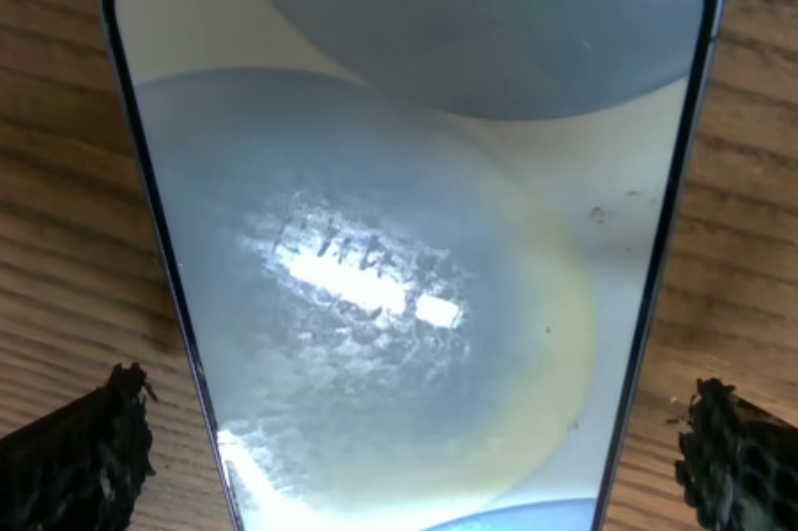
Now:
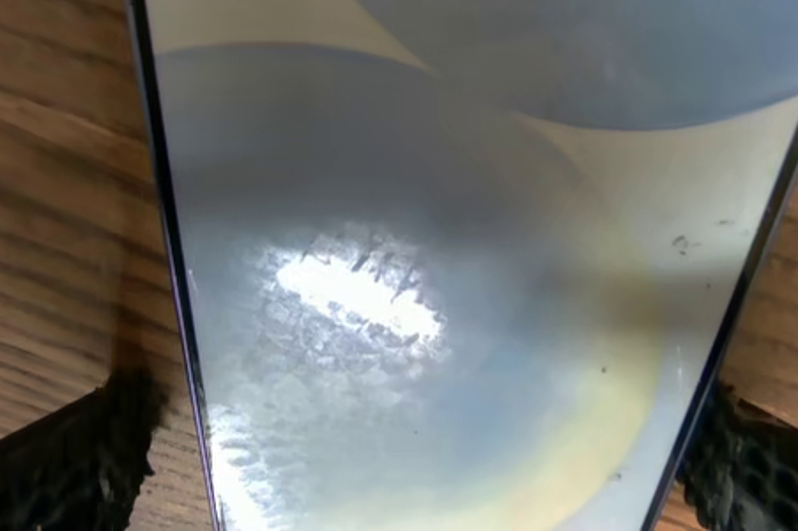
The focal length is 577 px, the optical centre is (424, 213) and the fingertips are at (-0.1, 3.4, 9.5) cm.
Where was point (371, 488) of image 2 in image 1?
[359, 448]
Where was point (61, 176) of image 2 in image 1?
[67, 191]
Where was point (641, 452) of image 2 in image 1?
[593, 402]
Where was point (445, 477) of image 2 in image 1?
[421, 435]
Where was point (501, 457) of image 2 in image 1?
[471, 413]
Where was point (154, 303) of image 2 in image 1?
[157, 297]
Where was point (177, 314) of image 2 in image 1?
[174, 305]
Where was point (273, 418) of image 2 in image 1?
[265, 390]
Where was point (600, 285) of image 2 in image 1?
[534, 255]
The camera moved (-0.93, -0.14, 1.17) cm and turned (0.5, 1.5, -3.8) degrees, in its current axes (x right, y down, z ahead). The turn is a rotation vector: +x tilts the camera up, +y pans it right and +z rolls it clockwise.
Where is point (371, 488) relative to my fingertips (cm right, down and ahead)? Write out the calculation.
In image 1: (359, 448)
Lens distortion: small
Without the rotation = (359, 448) rotated by (-0.5, -1.5, 3.8) degrees = (328, 449)
Shift in x = 328 - 371 = -43 px
Pixels from centre = 328 - 424 = -96 px
Depth = (focal length * move right - pixels from centre * move ahead) / shift = (577 * (-0.93) - (-96) * 1.17) / (-43) = (-536.61 - (-112.32)) / (-43) = -424.29 / (-43) = 9.9 cm
Right of the camera = (x - centre x) * depth / focal length = (371 - 424) * 9.9 / 577 = -0.9 cm
Down from the camera = (y - centre y) * depth / focal length = (488 - 213) * 9.9 / 577 = 4.7 cm
From the fingertips = (right, down, depth) - fingertips = (-0.9, 4.7, 9.9) - (-0.1, 3.4, 9.5) = (-0.8, 1.3, 0.4) cm
Between the fingers? maybe
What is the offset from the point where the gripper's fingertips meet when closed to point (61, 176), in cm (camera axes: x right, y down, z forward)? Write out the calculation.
In image 1: (67, 191)
Lens distortion: small
Without the rotation = (67, 191) rotated by (-0.5, -1.5, 3.8) degrees = (48, 171)
Shift in x = 48 - 61 = -13 px
Pixels from centre = 48 - 424 = -376 px
Depth = (focal length * move right - pixels from centre * move ahead) / shift = (577 * (-0.93) - (-376) * 1.17) / (-13) = (-536.61 - (-439.92)) / (-13) = -96.69 / (-13) = 7.4 cm
Right of the camera = (x - centre x) * depth / focal length = (61 - 424) * 7.4 / 577 = -4.7 cm
Down from the camera = (y - centre y) * depth / focal length = (176 - 213) * 7.4 / 577 = -0.5 cm
From the fingertips = (right, down, depth) - fingertips = (-4.7, -0.5, 7.4) - (-0.1, 3.4, 9.5) = (-4.6, -3.9, -2.1) cm
Between the fingers? no
